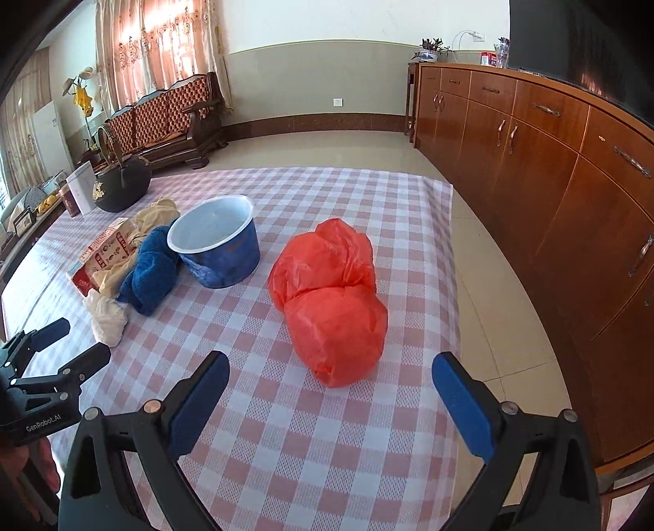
(1) Find the distance between the point at (368, 101) and the camera. A rough figure will do.
Solution: approx. 1939 millimeters
(2) Estimate how far from the lens the point at (466, 344) is. A rough figure will do.
Solution: approx. 640 millimeters
(3) distance from camera to the point at (211, 332)? A rough figure will do.
Solution: approx. 177 millimeters
(4) As seen in the photo, which lies farther from the camera: the point at (414, 400) or the point at (155, 404)?
Solution: the point at (414, 400)
